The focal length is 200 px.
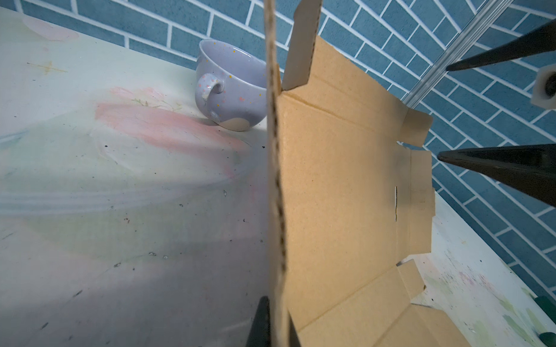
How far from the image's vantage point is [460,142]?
60.7cm

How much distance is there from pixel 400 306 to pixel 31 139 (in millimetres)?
385

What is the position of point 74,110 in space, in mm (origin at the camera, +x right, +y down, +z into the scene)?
(-209, -61, 203)

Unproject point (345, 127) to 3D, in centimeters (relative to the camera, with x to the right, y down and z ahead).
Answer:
(5.7, -3.6, 17.8)

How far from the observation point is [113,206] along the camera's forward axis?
0.156 meters

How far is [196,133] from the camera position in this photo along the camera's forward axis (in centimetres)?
26.6

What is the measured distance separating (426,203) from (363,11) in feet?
1.342

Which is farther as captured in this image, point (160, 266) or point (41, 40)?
point (41, 40)

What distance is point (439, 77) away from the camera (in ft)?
2.175

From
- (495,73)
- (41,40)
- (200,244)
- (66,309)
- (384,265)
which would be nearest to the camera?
(66,309)

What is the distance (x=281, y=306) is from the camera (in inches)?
3.20

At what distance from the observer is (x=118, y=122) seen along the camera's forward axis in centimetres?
21.9

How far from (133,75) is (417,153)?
0.418 m

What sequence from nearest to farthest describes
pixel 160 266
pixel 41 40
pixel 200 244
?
1. pixel 160 266
2. pixel 200 244
3. pixel 41 40

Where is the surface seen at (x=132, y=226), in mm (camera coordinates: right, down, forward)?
(-115, 39, 152)

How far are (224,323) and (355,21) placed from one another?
57.3 cm

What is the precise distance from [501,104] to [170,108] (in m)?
0.775

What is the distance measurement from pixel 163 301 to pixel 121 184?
10.3cm

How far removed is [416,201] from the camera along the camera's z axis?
283 mm

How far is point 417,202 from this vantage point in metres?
0.283

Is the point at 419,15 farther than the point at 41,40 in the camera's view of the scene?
Yes

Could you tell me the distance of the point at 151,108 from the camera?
259 millimetres

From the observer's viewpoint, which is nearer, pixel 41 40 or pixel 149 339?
pixel 149 339
